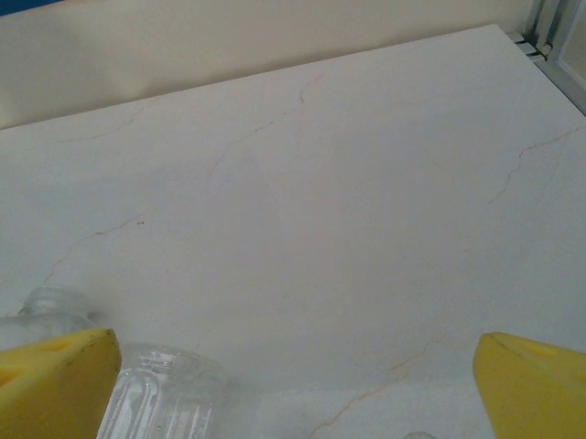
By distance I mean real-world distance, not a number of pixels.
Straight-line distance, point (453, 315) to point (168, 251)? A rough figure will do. Estimated: 225 mm.
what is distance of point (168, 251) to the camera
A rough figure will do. It's about 307 mm away.
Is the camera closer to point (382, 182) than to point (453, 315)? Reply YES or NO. NO
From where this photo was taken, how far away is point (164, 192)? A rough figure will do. Maybe 354 mm.
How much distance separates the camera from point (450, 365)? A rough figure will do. Approximately 210 mm.
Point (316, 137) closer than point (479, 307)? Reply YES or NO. NO
